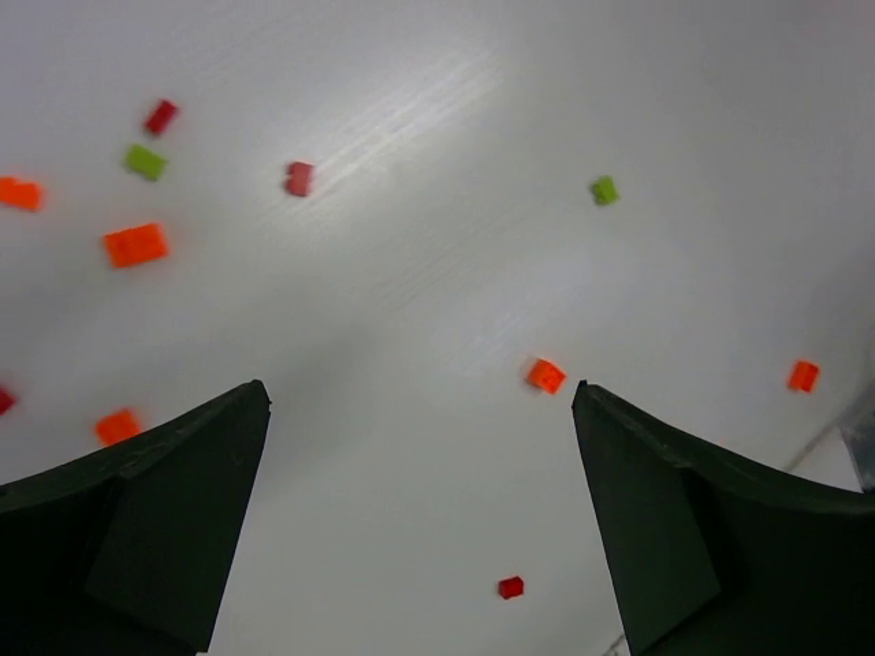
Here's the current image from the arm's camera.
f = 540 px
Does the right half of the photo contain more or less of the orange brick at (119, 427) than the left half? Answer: less
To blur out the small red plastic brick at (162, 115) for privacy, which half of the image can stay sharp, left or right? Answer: right
